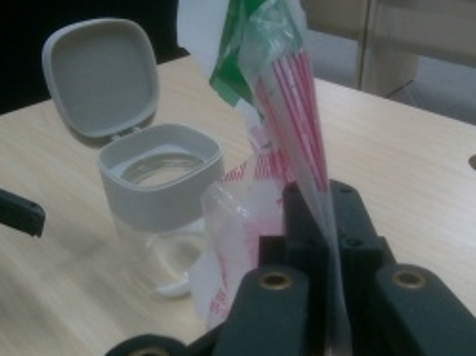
- How broad is the lid at (99, 67)?
- 7.6cm
- Please tell me the depth of the white container as seen from the camera.
- 31.0cm
- Give me the depth of the lid at (99, 67).
- 27.5cm
- How far is it from the white container at (158, 158) over to the lid at (99, 67)?
- 7.5cm
